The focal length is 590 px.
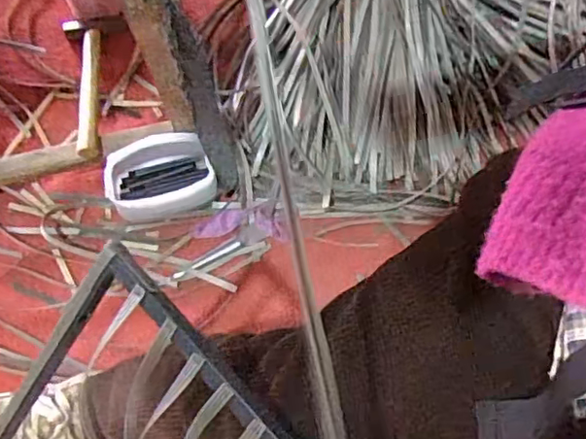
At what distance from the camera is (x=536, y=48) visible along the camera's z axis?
0.858 meters

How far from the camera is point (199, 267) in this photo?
0.808 metres

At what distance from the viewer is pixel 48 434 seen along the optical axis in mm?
594

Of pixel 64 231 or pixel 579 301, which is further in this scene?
pixel 64 231

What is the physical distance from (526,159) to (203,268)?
52.9 centimetres

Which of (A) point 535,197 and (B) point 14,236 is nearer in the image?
(A) point 535,197

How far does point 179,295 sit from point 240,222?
0.128m

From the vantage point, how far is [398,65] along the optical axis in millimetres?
832

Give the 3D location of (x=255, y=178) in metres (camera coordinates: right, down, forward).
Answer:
(-0.053, -0.058, 0.835)

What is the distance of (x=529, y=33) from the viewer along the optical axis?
84.8cm

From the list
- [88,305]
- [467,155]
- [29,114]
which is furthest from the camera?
[29,114]

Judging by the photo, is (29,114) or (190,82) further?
(29,114)

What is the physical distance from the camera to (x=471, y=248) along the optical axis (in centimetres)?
38.9

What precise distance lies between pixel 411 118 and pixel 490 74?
0.423 ft

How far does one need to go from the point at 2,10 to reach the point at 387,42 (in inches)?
24.20

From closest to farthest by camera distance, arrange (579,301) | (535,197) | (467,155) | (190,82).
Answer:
(579,301) → (535,197) → (190,82) → (467,155)

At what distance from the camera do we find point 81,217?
33.01 inches

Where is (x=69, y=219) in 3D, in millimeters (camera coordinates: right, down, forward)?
(-310, -1, 835)

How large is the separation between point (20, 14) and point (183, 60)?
480 mm

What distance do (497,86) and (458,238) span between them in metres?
0.503

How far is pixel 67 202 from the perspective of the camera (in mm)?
850

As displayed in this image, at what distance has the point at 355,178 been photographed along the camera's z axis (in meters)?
0.820

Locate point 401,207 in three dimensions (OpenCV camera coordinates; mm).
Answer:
(151, -17, 809)
